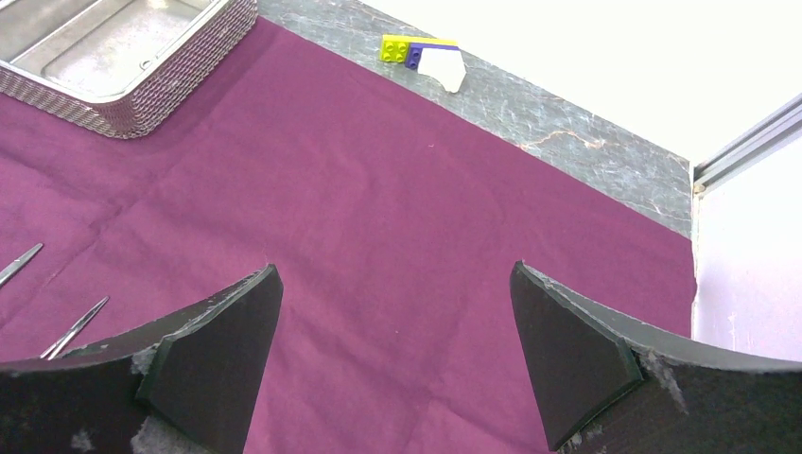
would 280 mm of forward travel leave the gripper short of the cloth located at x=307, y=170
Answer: no
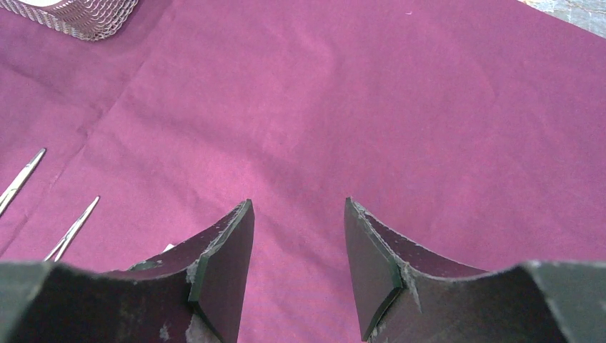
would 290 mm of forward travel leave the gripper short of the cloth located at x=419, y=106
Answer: no
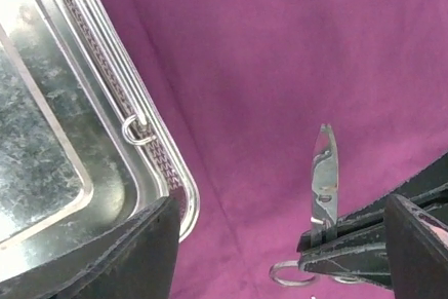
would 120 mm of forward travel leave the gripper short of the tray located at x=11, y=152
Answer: no
